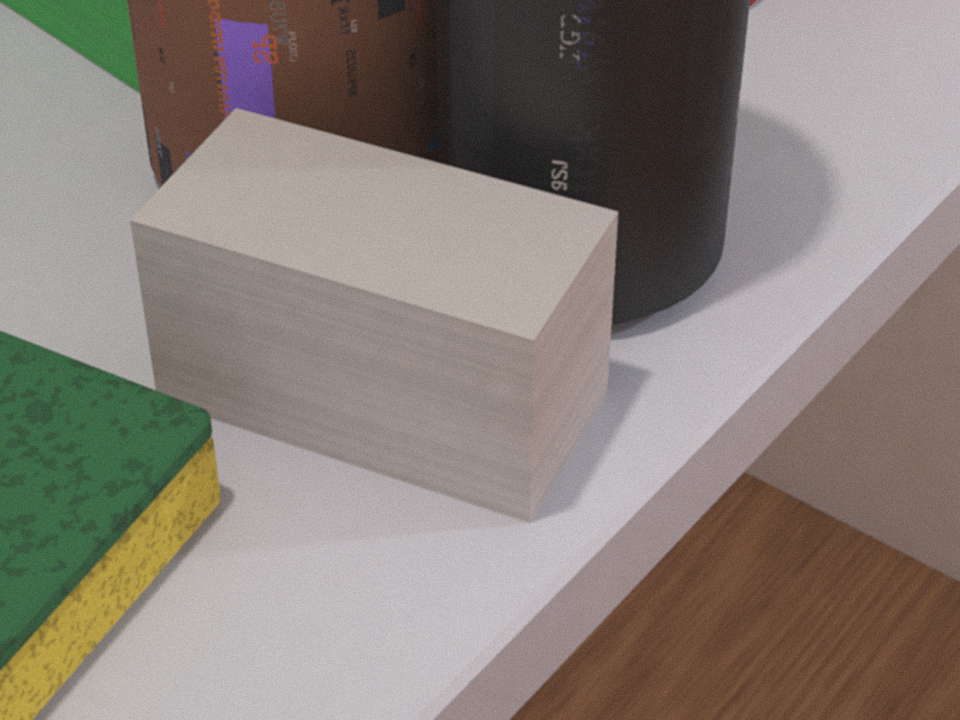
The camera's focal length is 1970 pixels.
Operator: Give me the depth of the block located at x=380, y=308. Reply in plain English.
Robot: 15.4 inches, roughly.
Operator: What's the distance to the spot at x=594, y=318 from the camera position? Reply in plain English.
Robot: Looks like 16.3 inches.
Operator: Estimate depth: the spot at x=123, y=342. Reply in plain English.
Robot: 17.9 inches from the camera.
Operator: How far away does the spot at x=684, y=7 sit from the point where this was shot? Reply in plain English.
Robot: Estimated at 15.8 inches.
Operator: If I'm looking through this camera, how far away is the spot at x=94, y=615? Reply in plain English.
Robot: Maybe 15.0 inches.
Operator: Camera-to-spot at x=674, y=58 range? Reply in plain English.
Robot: Estimated at 16.0 inches.
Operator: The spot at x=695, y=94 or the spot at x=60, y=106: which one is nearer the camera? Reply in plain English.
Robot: The closer one is the spot at x=695, y=94.
